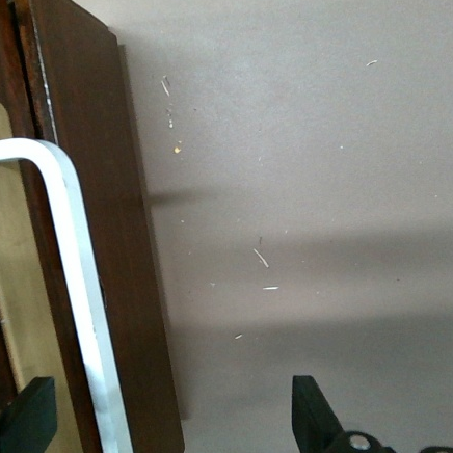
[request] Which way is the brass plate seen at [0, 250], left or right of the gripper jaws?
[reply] left
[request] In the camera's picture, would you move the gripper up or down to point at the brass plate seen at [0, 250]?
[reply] up
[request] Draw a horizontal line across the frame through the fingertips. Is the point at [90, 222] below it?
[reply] no
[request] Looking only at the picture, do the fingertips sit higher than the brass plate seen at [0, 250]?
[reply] no
